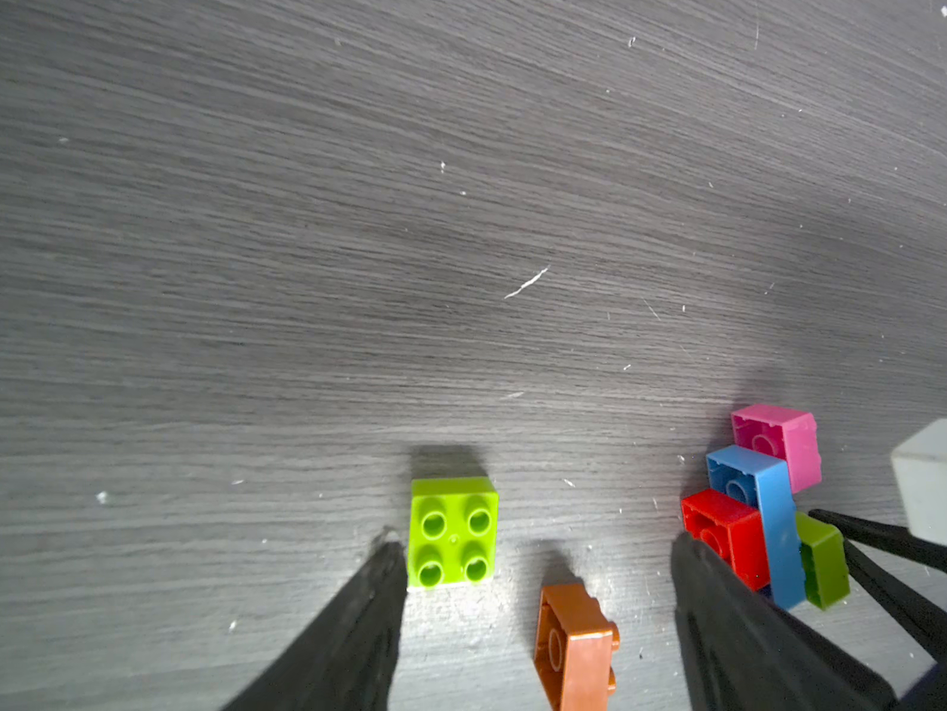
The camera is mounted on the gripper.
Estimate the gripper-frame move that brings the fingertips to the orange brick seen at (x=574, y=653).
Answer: Right: 15 mm; down: 71 mm; forward: 19 mm
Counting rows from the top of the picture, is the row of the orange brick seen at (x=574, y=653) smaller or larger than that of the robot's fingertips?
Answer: Larger
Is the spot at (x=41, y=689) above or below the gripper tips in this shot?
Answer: Below
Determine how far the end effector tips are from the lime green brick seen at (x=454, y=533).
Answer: Roughly 54 mm
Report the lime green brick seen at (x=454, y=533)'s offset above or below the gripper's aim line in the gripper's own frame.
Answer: Down: 31 mm
